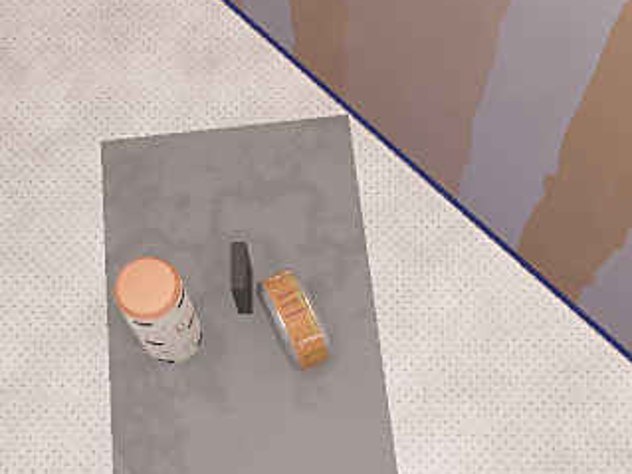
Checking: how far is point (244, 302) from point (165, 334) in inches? 3.6
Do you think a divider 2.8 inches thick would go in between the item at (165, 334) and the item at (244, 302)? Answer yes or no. No
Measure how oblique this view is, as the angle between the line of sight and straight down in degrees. 23
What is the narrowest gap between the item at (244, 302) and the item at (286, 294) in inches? 0.3
